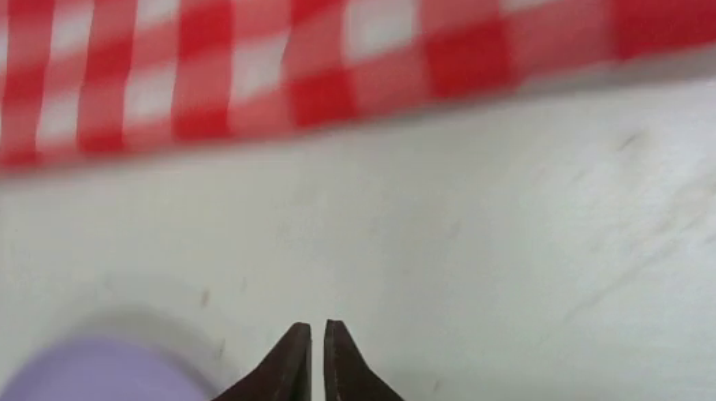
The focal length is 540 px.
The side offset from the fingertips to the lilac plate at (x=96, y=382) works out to 12.5 cm to the left.
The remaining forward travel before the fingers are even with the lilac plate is 5.7 cm.
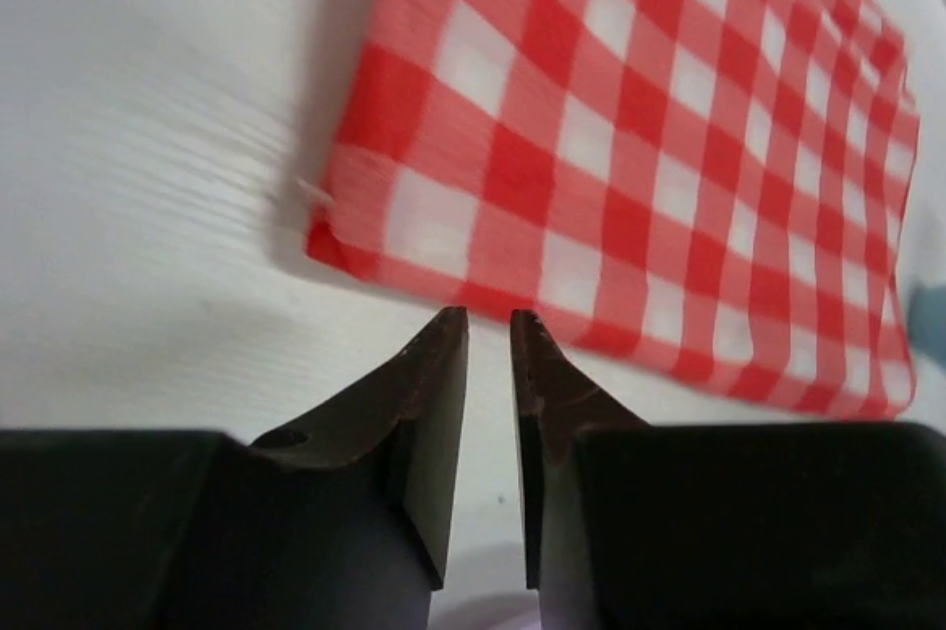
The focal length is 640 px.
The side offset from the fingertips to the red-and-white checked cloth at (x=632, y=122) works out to 5.3 cm to the right.
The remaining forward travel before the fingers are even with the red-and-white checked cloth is 13.2 cm.
